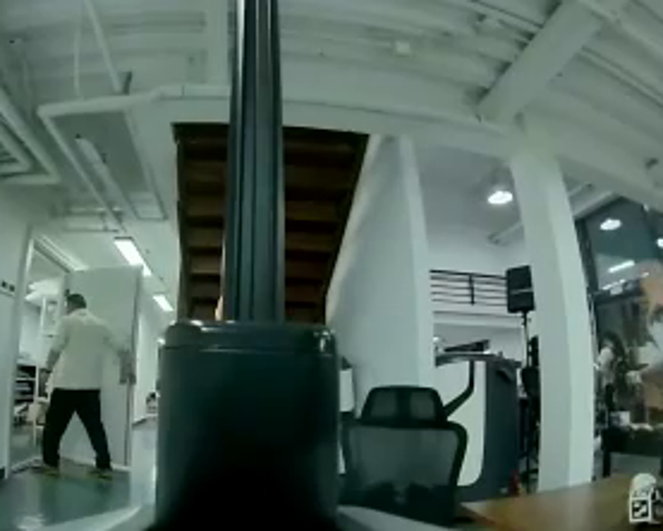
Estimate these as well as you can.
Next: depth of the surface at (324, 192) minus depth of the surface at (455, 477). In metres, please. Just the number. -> 1.38
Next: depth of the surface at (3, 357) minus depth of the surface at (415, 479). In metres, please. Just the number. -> 0.55
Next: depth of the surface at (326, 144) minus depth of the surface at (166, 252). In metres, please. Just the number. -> -0.90
